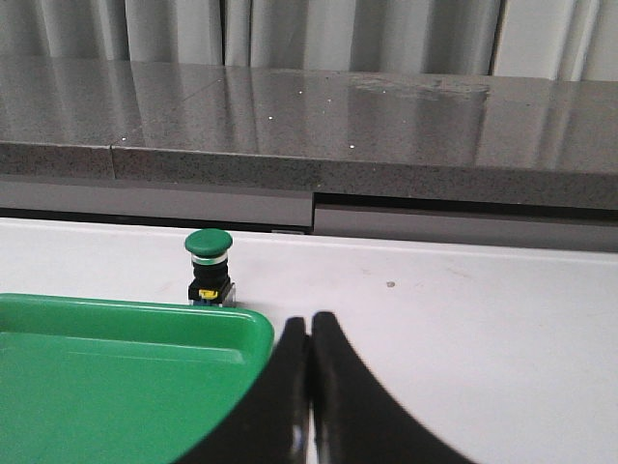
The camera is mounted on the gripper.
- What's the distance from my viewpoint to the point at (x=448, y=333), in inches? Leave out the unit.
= 16.0
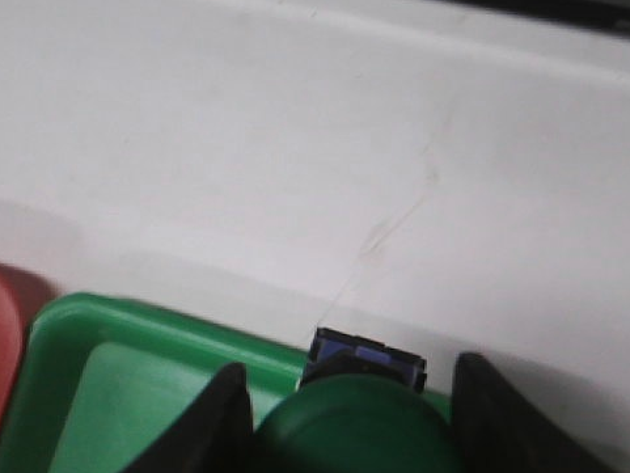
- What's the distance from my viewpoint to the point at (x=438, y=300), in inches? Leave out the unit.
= 11.1
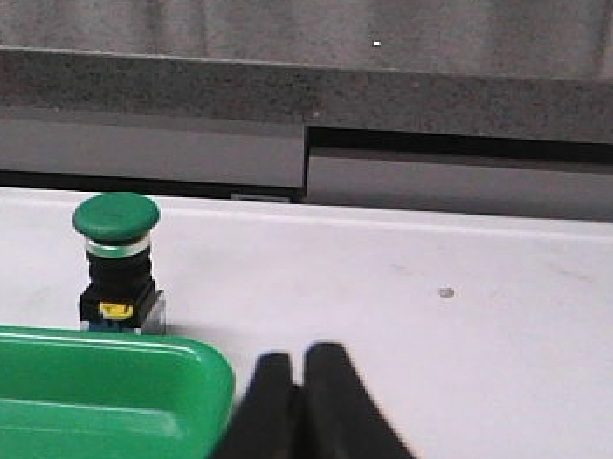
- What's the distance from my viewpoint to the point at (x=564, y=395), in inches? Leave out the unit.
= 15.9
